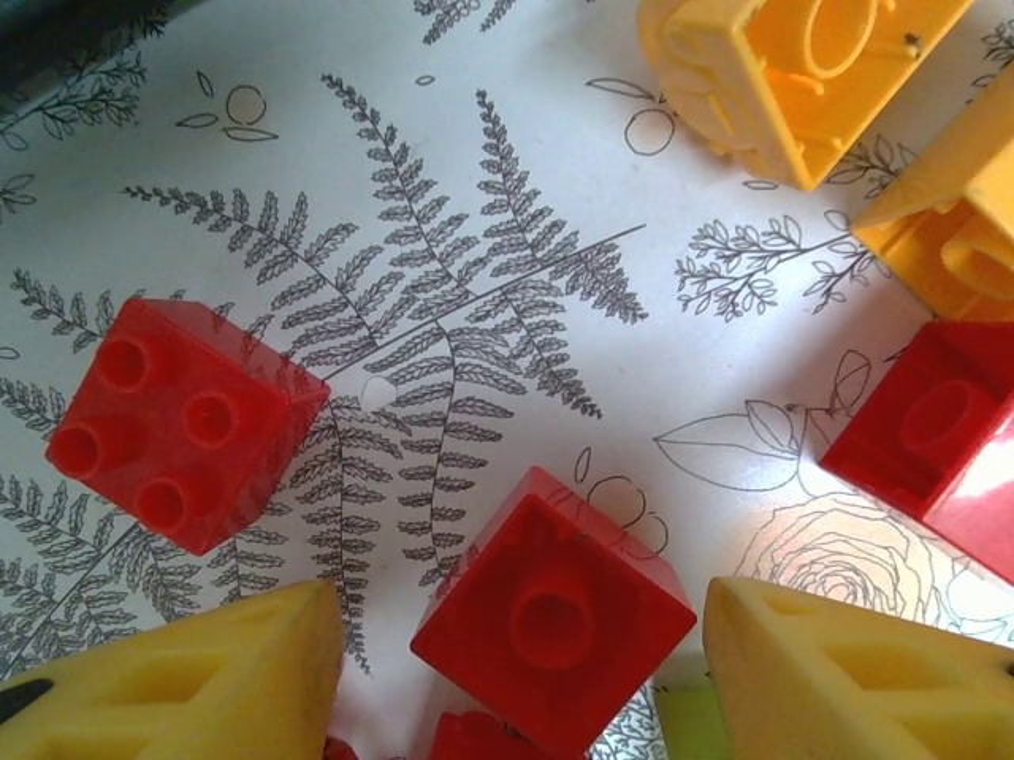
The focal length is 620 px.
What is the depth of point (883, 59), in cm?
8.8
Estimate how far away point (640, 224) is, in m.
0.109
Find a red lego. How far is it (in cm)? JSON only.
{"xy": [552, 610], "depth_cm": 8.8}
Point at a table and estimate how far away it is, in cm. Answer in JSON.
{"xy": [476, 238], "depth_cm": 11.1}
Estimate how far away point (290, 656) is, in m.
0.075
